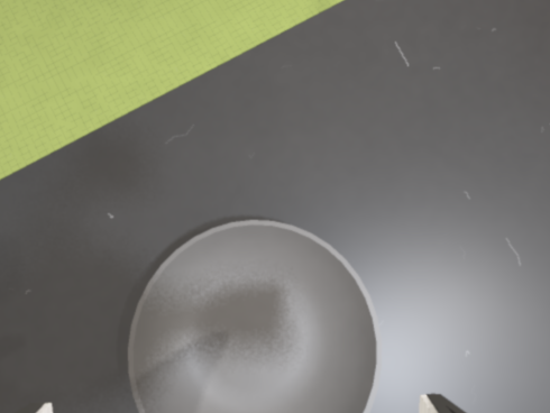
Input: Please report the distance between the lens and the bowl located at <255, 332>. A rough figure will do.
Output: 0.22 m
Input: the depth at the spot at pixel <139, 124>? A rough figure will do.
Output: 0.27 m
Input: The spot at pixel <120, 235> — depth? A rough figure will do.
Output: 0.25 m
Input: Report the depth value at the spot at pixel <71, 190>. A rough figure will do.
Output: 0.25 m
